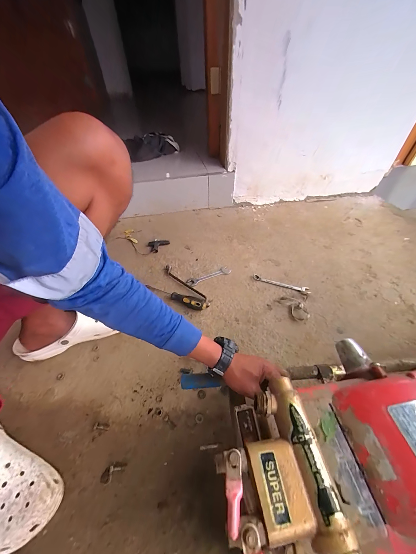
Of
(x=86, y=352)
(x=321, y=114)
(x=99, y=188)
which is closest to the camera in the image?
(x=99, y=188)

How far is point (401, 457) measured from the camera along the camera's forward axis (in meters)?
0.229

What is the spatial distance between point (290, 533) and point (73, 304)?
1.116ft

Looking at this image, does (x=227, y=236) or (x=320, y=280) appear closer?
(x=320, y=280)

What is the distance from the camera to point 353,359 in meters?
0.326

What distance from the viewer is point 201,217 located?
0.968 metres

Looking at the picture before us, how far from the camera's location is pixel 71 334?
1.690 ft

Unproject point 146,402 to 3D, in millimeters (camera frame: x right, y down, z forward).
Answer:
(-135, 274, 473)

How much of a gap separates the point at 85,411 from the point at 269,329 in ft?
1.558

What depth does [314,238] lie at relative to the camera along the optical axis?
887 mm

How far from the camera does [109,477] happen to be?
0.391 meters

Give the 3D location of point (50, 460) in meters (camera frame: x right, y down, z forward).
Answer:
(-0.297, 0.347, 0.409)

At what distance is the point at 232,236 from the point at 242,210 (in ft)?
0.739

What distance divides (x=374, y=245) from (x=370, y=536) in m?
0.949

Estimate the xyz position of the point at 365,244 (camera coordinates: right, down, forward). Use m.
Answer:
(0.644, -0.131, 0.882)

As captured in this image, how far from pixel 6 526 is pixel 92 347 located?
0.979 feet

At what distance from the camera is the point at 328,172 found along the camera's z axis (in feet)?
3.590

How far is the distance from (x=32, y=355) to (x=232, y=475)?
54.6 cm

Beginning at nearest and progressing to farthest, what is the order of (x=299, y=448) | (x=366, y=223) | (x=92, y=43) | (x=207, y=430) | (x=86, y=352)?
(x=299, y=448)
(x=207, y=430)
(x=86, y=352)
(x=366, y=223)
(x=92, y=43)

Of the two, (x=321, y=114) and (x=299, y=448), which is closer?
(x=299, y=448)

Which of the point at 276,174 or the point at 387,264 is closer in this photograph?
the point at 387,264

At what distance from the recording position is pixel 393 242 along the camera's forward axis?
91.4 cm

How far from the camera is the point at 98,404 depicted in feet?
1.539
